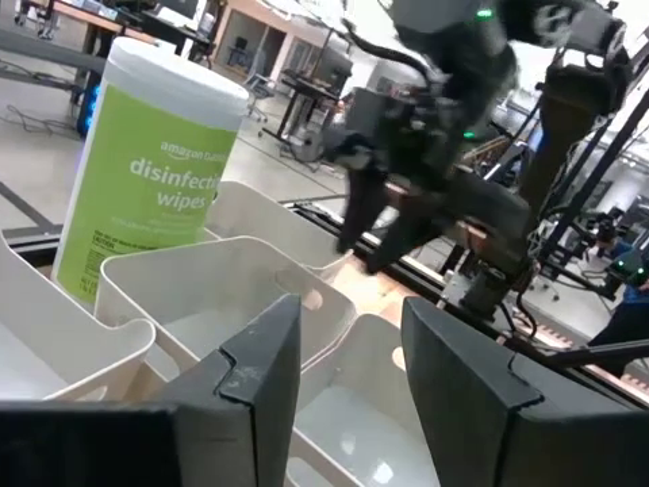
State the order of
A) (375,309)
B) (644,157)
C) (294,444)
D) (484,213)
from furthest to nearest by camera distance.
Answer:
(644,157) > (375,309) > (484,213) > (294,444)

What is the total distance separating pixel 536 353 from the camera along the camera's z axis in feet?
2.33

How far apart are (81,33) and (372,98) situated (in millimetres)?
4043

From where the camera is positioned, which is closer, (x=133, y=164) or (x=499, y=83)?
(x=133, y=164)

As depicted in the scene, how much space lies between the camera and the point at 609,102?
1.677 feet

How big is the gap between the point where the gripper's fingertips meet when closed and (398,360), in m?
0.30

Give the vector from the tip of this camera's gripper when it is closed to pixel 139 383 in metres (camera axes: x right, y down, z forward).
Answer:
(-0.123, 0.067, 0.158)

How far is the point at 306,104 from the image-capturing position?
468.1 cm

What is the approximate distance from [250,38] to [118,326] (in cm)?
499.4

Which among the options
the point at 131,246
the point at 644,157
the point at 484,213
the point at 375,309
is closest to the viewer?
the point at 484,213

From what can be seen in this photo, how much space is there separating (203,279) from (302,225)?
0.20m

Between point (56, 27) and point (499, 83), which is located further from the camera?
point (56, 27)

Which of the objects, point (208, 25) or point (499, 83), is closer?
point (499, 83)

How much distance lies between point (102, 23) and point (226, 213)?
10.206 feet

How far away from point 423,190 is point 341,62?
15.479ft

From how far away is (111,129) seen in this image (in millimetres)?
302

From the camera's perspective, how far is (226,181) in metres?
0.58

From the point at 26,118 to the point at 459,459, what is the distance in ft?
12.69

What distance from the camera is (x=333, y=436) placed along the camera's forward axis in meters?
0.35

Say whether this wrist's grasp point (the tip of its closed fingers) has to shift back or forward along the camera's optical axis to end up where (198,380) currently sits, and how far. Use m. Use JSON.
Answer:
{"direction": "back", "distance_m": 0.045}

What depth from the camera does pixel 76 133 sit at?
3285 millimetres

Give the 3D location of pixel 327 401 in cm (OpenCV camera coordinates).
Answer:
(0.3, 14.0, 38.7)

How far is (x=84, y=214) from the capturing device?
32.5cm

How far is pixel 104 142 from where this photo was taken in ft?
1.00

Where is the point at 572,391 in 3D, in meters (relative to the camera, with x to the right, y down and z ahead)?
(0.036, 0.021, 0.063)

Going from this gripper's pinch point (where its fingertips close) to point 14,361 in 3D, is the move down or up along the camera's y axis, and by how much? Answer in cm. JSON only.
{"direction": "down", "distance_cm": 5.8}

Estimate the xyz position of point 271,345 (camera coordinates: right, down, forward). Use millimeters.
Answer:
(-9, 18, 77)
